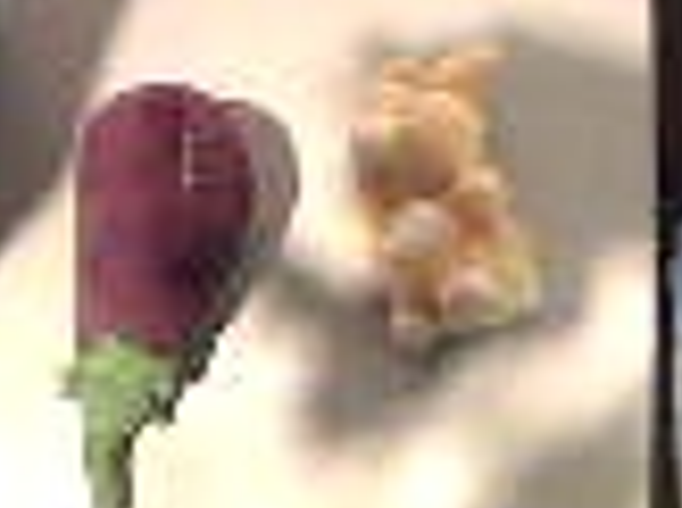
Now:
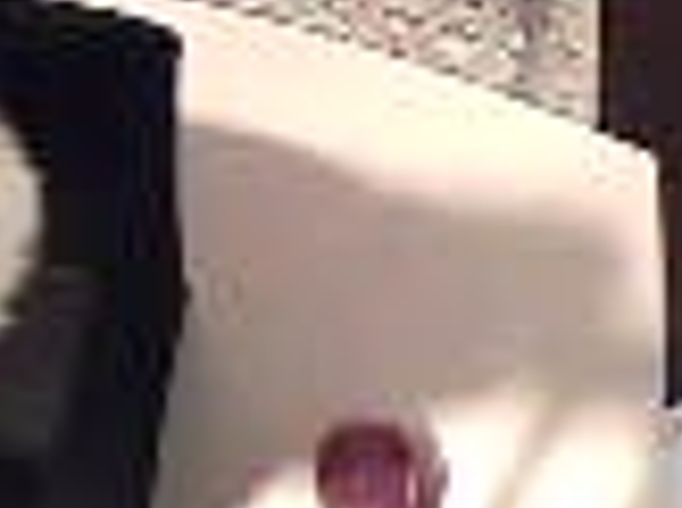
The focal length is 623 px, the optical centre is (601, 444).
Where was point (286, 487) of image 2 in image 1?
[54, 209]
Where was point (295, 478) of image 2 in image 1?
[63, 190]
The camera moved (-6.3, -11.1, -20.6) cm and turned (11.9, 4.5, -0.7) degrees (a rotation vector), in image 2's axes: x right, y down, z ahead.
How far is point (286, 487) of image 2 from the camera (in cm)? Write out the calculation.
Same point in image 1: (54, 209)
Lens distortion: too large to triangulate
Depth by eye ≈ 45.7 cm
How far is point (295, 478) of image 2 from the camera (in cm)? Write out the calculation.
Same point in image 1: (63, 190)
Lens distortion: too large to triangulate
Depth by eye ≈ 46.1 cm
